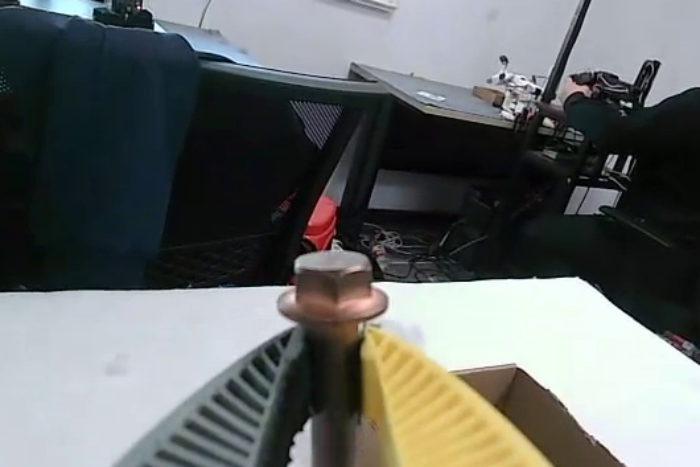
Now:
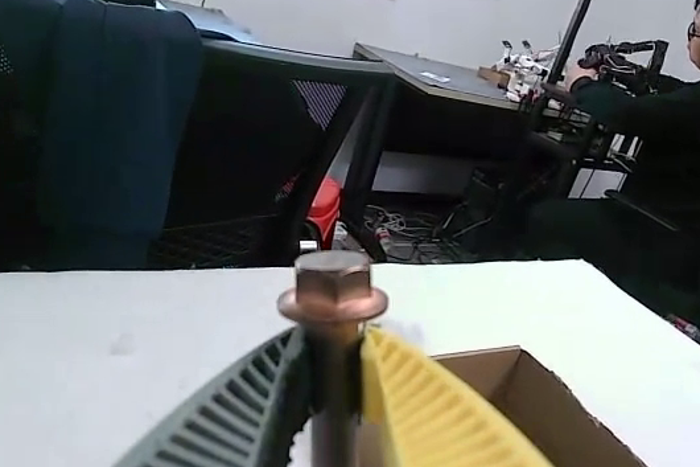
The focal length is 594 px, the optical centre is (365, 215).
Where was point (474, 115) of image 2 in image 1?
[470, 134]
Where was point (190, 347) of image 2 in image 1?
[186, 366]
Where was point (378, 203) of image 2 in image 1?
[374, 220]
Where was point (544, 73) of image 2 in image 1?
[538, 92]
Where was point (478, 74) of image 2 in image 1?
[473, 93]
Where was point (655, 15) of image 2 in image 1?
[647, 34]
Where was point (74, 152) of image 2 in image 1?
[72, 172]
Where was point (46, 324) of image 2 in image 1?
[42, 344]
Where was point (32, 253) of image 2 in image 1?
[28, 273]
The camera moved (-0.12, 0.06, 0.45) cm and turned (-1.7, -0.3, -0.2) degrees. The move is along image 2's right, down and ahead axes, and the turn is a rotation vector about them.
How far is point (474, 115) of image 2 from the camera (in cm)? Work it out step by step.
In image 1: (470, 134)
Lens distortion: small
Without the rotation = (470, 134) rotated by (1.7, 0.3, 0.2) degrees = (474, 116)
Shift in y = 116 - 115 = 1 px, too small to triangulate
Estimated depth ≈ 283.1 cm
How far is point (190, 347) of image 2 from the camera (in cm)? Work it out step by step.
In image 1: (186, 366)
Lens distortion: small
Without the rotation = (186, 366) rotated by (1.7, 0.3, 0.2) degrees = (190, 347)
Shift in x = 190 - 190 = 0 px, too small to triangulate
Estimated depth ≈ 54.0 cm
